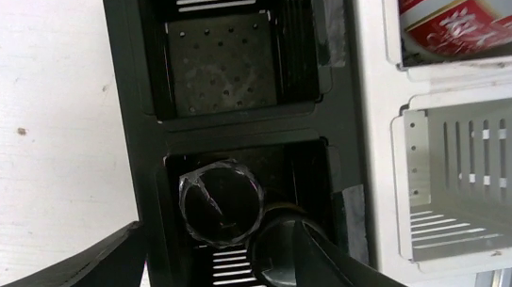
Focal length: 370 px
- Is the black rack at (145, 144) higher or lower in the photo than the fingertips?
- Higher
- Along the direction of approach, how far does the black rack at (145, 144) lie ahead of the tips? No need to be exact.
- Approximately 37 millimetres
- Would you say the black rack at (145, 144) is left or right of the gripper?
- Left
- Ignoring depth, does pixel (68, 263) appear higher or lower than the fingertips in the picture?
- Lower
